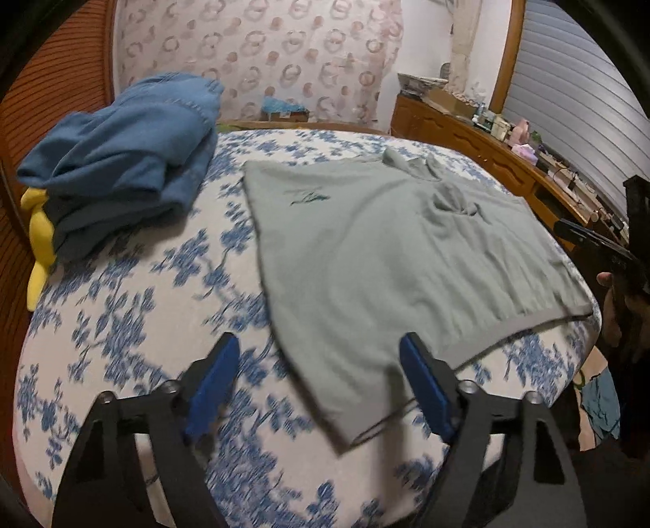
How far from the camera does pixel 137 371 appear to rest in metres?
0.106

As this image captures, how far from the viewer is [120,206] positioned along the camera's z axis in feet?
0.459

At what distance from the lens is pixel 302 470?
90 millimetres

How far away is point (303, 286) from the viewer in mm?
162

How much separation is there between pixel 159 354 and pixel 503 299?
0.259 metres

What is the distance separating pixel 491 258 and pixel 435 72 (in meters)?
2.536

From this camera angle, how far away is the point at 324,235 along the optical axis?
0.640 ft

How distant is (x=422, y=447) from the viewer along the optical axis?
101mm

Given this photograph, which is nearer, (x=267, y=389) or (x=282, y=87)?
(x=267, y=389)

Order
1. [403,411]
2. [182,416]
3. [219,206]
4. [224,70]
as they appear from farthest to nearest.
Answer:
1. [224,70]
2. [219,206]
3. [403,411]
4. [182,416]

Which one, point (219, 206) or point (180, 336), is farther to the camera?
point (219, 206)

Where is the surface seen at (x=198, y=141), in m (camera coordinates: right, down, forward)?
(-0.109, -0.119, 0.187)

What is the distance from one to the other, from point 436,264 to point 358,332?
0.098 meters

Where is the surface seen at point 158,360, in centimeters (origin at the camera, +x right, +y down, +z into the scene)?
(-8.9, 4.8, 11.4)

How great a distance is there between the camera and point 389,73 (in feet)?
5.359

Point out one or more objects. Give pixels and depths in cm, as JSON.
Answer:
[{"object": "blue-flowered bedsheet", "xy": [134, 325], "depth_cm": 12.4}, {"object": "grey-green garment", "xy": [390, 252], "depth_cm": 19.2}]

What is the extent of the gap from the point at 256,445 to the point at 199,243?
0.478 ft

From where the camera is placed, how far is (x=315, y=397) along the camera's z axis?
109 millimetres
